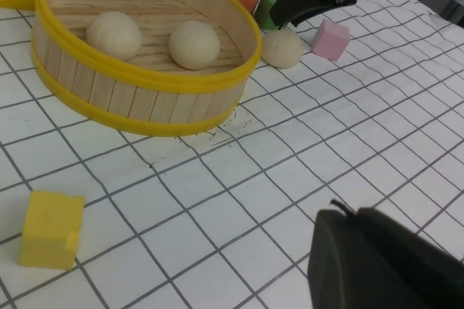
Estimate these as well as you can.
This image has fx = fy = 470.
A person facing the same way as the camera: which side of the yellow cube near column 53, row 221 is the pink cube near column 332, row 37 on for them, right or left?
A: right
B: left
A: right
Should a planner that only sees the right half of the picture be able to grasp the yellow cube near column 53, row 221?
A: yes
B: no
B: no
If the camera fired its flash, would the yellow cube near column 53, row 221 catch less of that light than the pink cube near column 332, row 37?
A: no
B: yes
A: no
